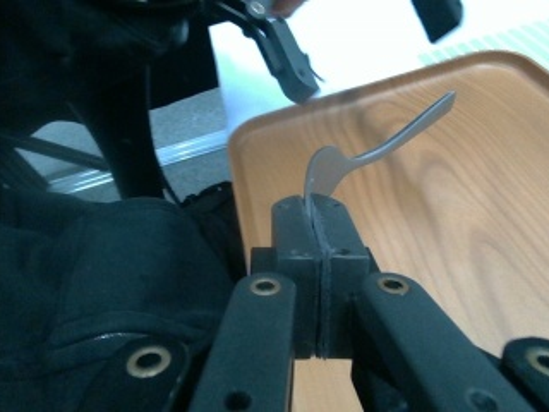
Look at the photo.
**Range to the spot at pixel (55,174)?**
1639 millimeters

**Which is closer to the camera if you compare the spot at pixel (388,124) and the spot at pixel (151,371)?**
the spot at pixel (151,371)

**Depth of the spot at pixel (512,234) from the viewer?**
225 millimeters

